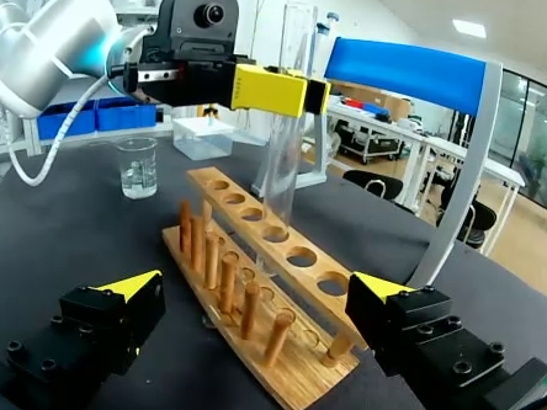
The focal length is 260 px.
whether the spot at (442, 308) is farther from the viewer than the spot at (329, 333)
nope

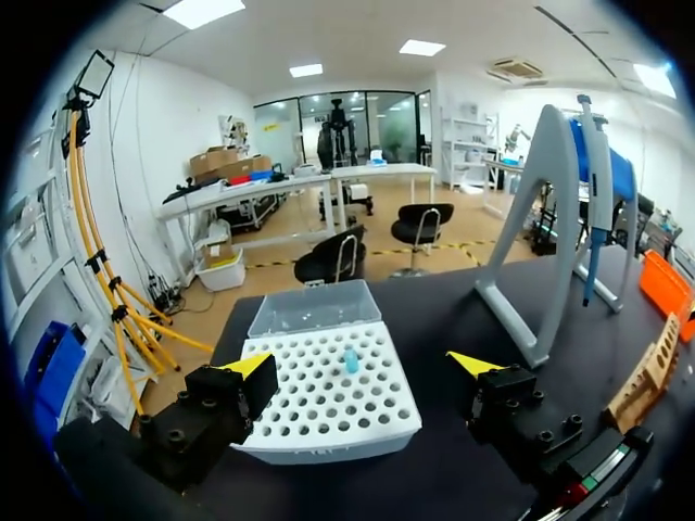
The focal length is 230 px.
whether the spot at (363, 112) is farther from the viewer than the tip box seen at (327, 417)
yep

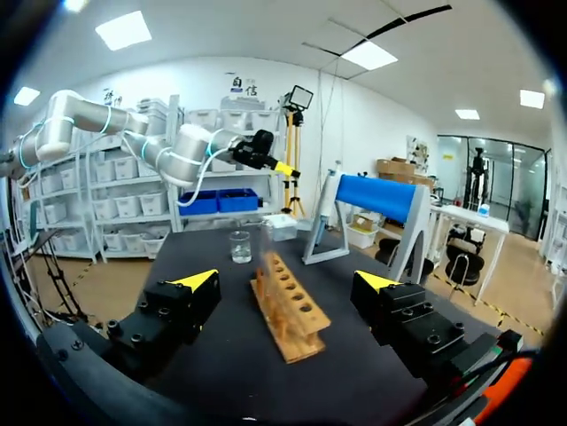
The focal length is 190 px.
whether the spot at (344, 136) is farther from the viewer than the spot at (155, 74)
yep

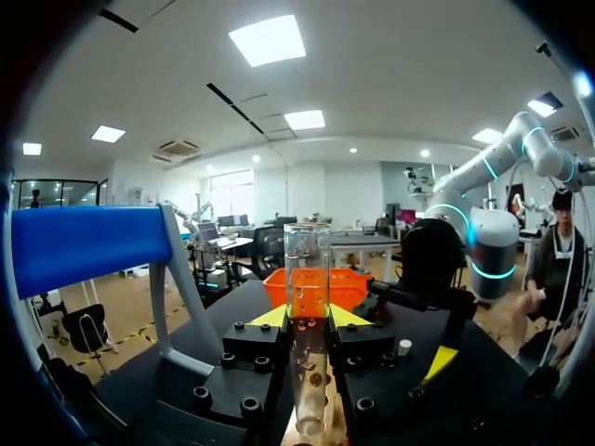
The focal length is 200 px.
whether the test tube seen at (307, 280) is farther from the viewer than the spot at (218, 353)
nope

